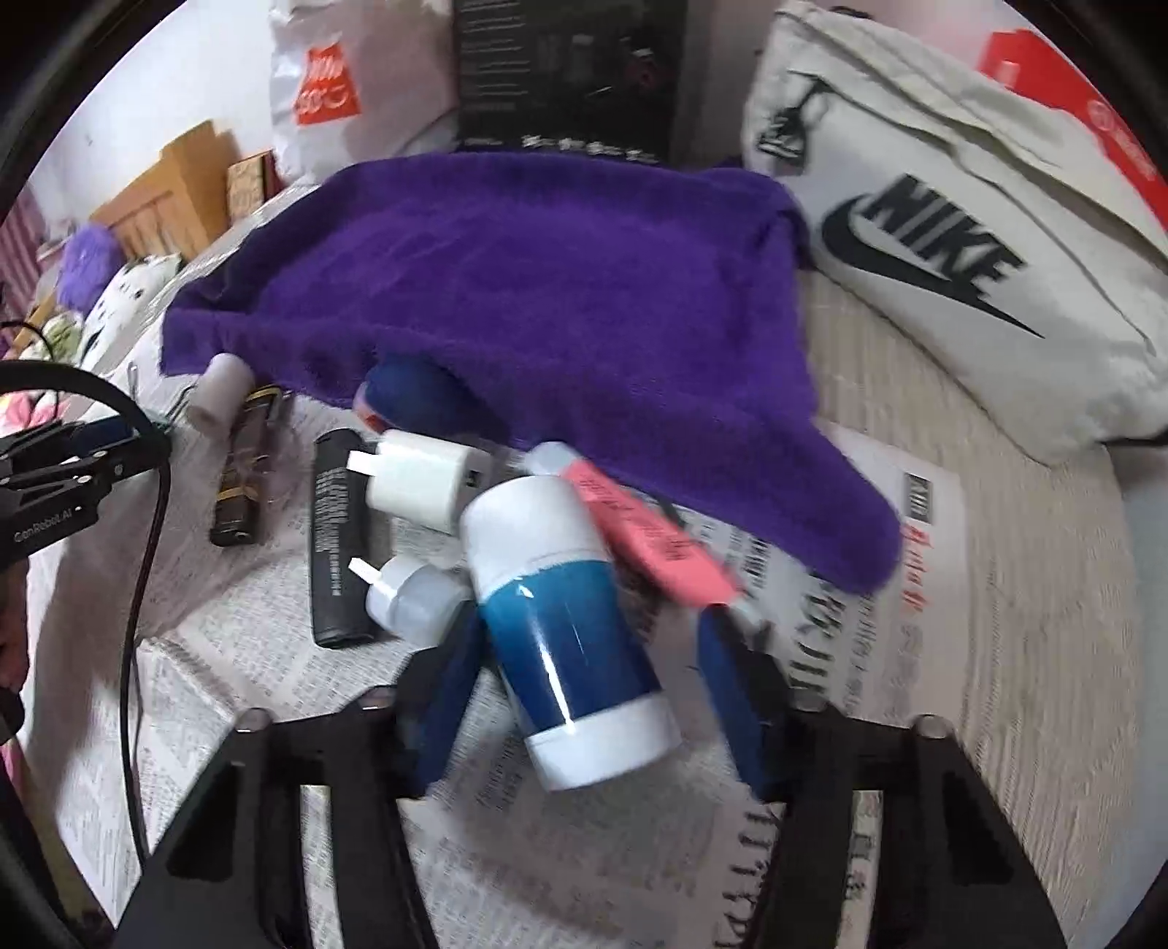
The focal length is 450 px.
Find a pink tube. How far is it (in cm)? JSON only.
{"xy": [643, 533], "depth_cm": 13.0}
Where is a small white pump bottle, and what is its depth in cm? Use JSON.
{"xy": [409, 596], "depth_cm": 10.9}
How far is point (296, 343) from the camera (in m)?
0.14
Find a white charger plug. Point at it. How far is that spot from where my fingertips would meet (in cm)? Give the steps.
Where the fingertips would meet: pixel (597, 619), depth ≈ 12.9 cm
White charger plug: pixel (424, 479), depth ≈ 12.1 cm
Ahead = object depth - fingertip depth = 12.1 - 12.9 = -0.8 cm
Right of the fingertips ≈ -4.9 cm
Down from the fingertips ≈ -4.1 cm
Straight-line distance = √(ahead² + right² + down²) = √((-0.8)² + (-4.9)² + (-4.1)²) = 6.4 cm
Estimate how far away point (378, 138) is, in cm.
28.7
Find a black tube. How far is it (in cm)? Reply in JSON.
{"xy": [336, 533], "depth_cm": 12.7}
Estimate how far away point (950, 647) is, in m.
0.12
